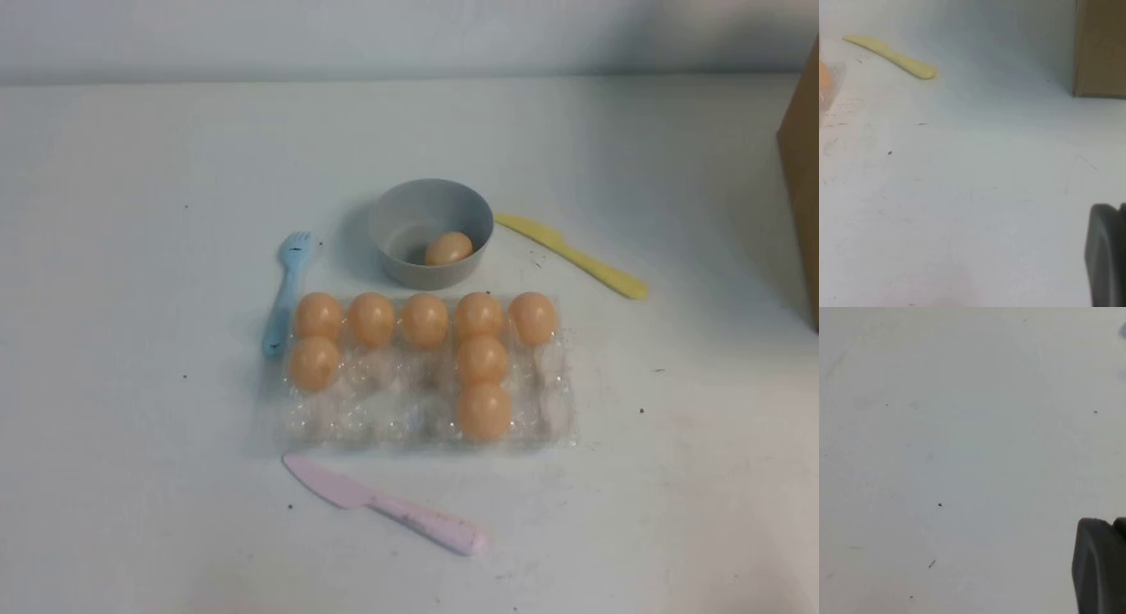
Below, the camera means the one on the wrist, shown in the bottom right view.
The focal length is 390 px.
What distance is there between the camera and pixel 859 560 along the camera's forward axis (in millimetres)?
277

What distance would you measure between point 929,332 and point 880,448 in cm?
22.3

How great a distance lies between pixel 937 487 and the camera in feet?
1.048

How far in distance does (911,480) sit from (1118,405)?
20.4 centimetres

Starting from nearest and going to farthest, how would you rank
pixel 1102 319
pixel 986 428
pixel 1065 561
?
pixel 1065 561
pixel 986 428
pixel 1102 319

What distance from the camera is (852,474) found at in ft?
1.124

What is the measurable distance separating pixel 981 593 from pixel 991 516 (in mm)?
61

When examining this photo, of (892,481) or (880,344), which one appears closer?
(892,481)

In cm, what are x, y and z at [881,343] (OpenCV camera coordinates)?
(-11.8, -15.2, 50.7)

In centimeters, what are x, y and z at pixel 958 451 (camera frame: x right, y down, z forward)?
(-1.2, -0.8, 34.9)

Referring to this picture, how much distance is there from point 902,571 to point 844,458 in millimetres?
140

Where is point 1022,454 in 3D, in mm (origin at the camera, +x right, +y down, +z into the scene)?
(43, -5, 336)

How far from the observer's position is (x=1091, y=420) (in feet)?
1.179

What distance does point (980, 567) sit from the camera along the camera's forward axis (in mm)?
261

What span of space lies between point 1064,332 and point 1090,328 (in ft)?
0.105

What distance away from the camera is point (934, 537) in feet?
0.929

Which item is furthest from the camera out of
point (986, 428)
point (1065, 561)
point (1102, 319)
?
point (1102, 319)

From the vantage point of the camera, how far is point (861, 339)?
519mm

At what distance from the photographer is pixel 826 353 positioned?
497 millimetres

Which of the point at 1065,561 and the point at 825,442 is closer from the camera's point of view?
the point at 1065,561

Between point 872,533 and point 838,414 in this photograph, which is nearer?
point 872,533

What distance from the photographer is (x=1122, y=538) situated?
101 mm

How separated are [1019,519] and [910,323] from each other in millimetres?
365
